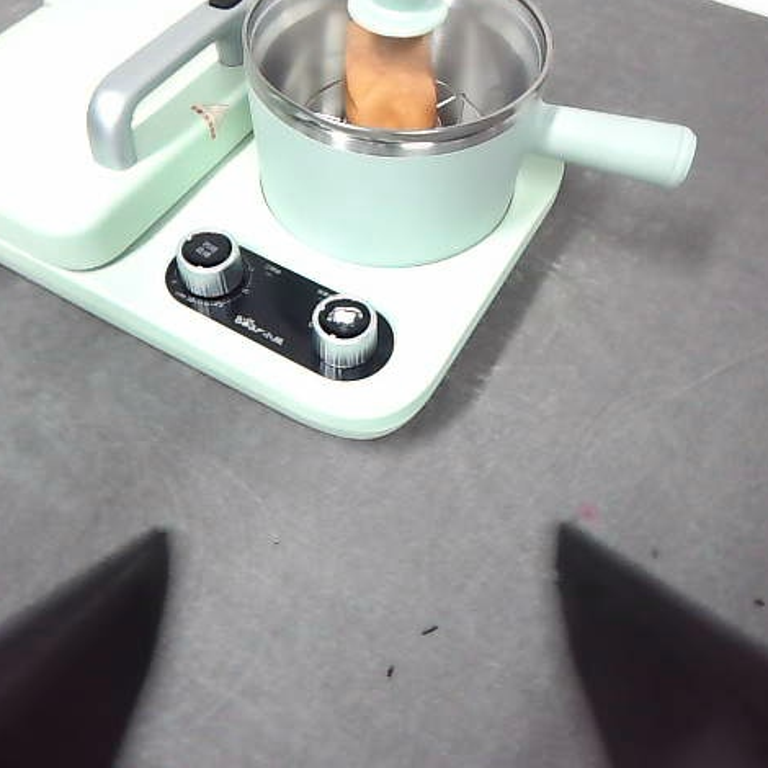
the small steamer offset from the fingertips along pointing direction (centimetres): 26.6
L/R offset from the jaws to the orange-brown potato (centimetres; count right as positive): 1.6
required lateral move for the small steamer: right
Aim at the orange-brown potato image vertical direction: up
